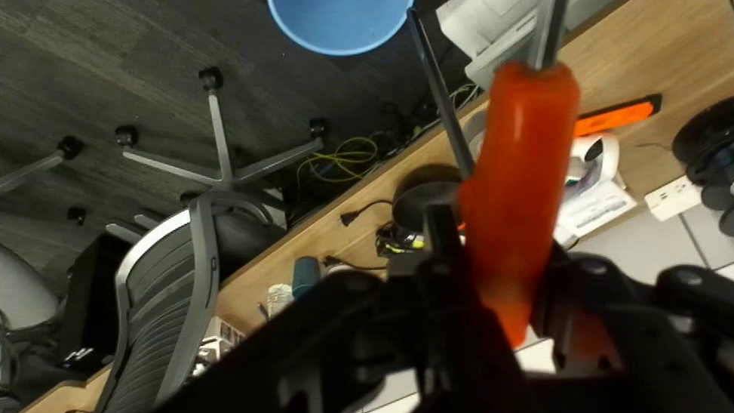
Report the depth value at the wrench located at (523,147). Roughly 120 millimetres
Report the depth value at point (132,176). Roughly 2097 millimetres
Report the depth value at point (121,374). Roughly 1519 millimetres
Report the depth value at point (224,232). Roughly 1492 millimetres
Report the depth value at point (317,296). Roughly 114 millimetres
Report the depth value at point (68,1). Roughly 1529 millimetres
